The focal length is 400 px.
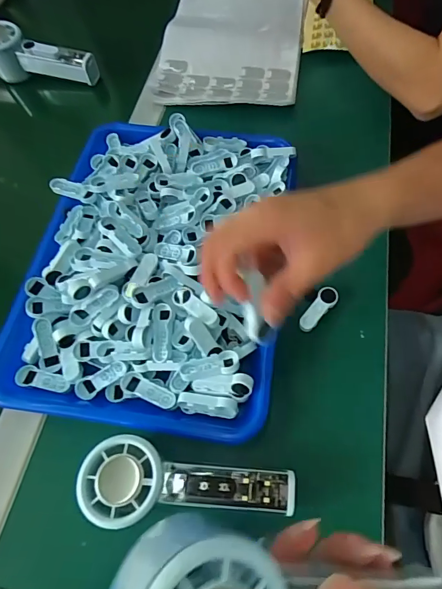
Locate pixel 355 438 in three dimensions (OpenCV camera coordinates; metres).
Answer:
(0.127, 0.134, 0.376)

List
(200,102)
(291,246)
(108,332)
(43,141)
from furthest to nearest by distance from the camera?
1. (43,141)
2. (200,102)
3. (108,332)
4. (291,246)

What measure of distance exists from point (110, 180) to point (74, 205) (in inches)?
2.04

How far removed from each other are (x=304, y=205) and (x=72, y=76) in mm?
445

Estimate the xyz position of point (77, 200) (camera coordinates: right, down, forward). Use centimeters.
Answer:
(-15.3, -10.2, 42.9)

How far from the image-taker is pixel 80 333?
1.234 ft

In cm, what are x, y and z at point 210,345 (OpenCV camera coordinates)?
(-0.8, 4.3, 34.9)

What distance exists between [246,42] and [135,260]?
376mm

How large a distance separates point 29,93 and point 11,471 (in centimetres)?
70.4

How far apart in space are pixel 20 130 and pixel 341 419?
1014 mm

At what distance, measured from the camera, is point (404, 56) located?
407 mm

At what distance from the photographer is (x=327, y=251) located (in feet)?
0.81

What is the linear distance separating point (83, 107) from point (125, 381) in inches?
17.49

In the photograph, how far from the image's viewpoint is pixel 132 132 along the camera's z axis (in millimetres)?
467

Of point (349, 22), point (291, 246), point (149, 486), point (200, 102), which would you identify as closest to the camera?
point (291, 246)

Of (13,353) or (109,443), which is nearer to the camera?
(109,443)

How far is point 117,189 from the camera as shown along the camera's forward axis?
41.3cm

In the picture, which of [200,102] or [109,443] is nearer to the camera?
[109,443]

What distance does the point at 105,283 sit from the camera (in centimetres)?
36.3

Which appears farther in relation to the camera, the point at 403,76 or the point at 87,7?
the point at 87,7

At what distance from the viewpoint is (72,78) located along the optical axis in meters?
0.53

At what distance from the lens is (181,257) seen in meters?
0.38

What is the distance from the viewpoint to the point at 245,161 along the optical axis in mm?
426
